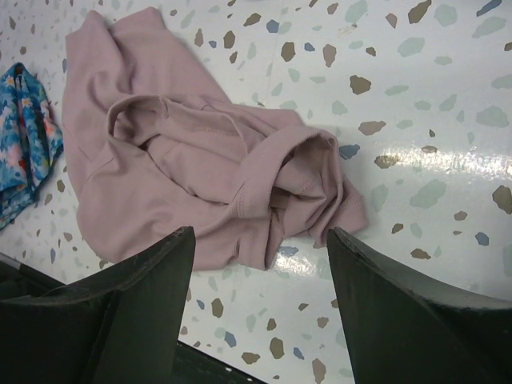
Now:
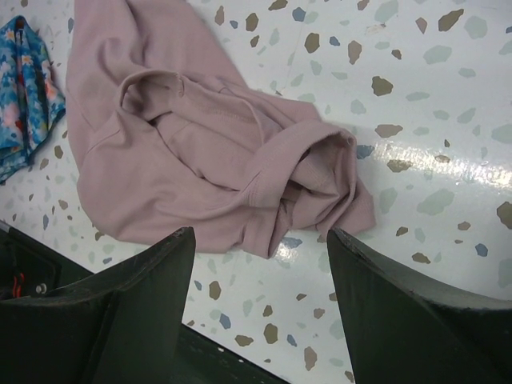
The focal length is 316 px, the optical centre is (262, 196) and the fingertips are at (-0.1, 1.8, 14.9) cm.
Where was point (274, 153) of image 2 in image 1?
[257, 161]
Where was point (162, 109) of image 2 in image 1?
[150, 132]
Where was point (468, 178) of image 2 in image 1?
[458, 166]
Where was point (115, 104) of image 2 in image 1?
[105, 133]
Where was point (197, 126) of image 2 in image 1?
[184, 145]
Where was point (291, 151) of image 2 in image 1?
[272, 158]
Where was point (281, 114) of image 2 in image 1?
[263, 123]
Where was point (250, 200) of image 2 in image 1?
[238, 211]
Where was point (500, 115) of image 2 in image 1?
[482, 98]
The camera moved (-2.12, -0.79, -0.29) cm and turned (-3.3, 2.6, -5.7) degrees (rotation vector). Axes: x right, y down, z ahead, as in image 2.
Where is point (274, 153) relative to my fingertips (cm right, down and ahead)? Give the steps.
Same point in image 1: (257, 161)
Lens distortion: small
With the camera's turn undone = (257, 161) rotated by (3.3, -2.6, 5.7) degrees = (247, 141)
Disparity in x = 247 - 274 = -27 px
Pixels from centre = 247 - 262 = -15 px
Depth = (focal length · move right - pixels from centre · move ahead) / disparity = (316 · (-2.12) - (-15) · (-0.29)) / (-27) = (-669.92 - 4.35) / (-27) = -674.27 / (-27) = 25.0 cm
Right of the camera = (x - centre x) · depth / focal length = (274 - 262) · 25.0 / 316 = 0.9 cm
Down from the camera = (y - centre y) · depth / focal length = (153 - 196) · 25.0 / 316 = -3.4 cm
Offset = (right, down, depth) - fingertips = (0.9, -3.4, 25.0) - (-0.1, 1.8, 14.9) = (1.0, -5.2, 10.1) cm
Between the fingers? no
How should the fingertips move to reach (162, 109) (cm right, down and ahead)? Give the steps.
Same point in image 1: (150, 132)
Lens distortion: small
With the camera's turn undone = (150, 132) rotated by (3.3, -2.6, 5.7) degrees = (140, 100)
Disparity in x = 140 - 162 = -22 px
Pixels from centre = 140 - 262 = -122 px
Depth = (focal length · move right - pixels from centre · move ahead) / disparity = (316 · (-2.12) - (-122) · (-0.29)) / (-22) = (-669.92 - 35.38) / (-22) = -705.3 / (-22) = 32.1 cm
Right of the camera = (x - centre x) · depth / focal length = (162 - 262) · 32.1 / 316 = -10.2 cm
Down from the camera = (y - centre y) · depth / focal length = (109 - 196) · 32.1 / 316 = -8.8 cm
Offset = (right, down, depth) - fingertips = (-10.2, -8.8, 32.1) - (-0.1, 1.8, 14.9) = (-10.1, -10.6, 17.2) cm
Between the fingers? no
